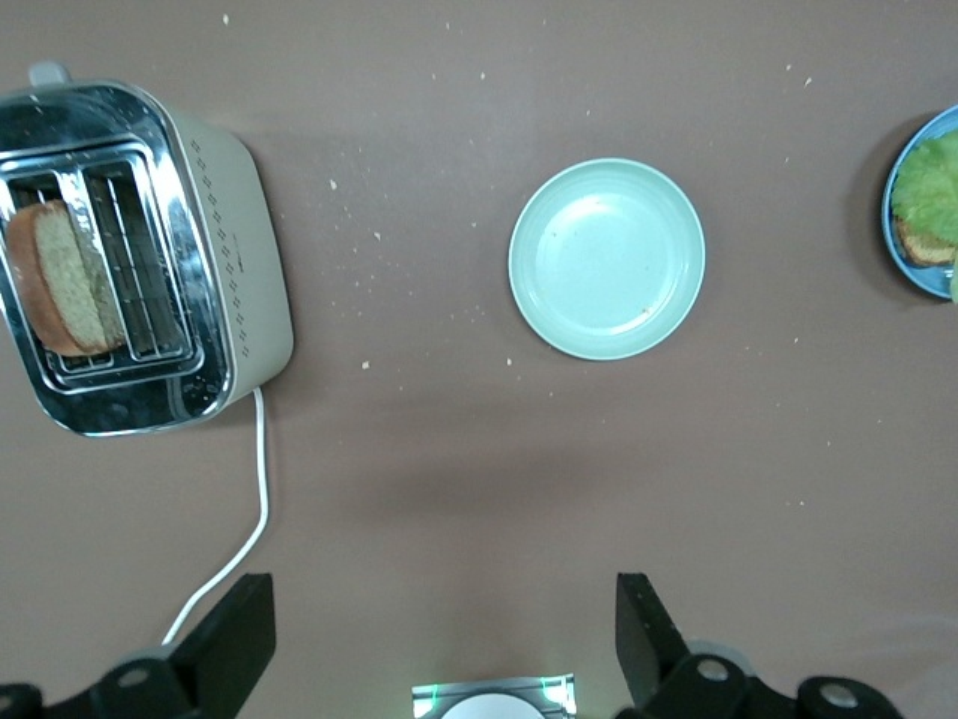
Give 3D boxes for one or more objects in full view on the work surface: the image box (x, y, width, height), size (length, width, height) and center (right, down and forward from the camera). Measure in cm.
1. blue plate: [509, 159, 196, 201]; [19.3, 19.2, 1.8]; [12.9, -9.9, 58.9] cm

